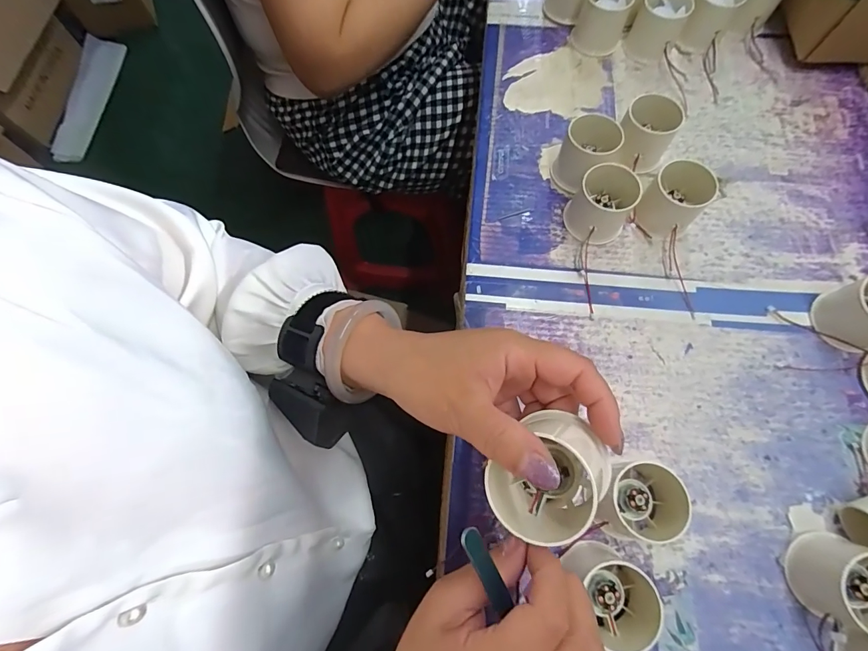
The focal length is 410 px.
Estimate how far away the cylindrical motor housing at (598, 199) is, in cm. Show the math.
Opposite edges: (625, 166), (579, 241)
True size: about 8.1 cm
Size in pixels = sqrt((625 - 579)^2 + (241 - 166)^2) = 88 px
Distance = focal length * true size / size in pixels = 410 * 8.1 / 88 = 37.7 cm
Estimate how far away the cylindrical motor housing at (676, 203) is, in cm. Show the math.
Opposite edges: (705, 166), (643, 230)
True size: about 8.2 cm
Size in pixels = sqrt((705 - 643)^2 + (230 - 166)^2) = 89 px
Distance = focal length * true size / size in pixels = 410 * 8.2 / 89 = 37.8 cm
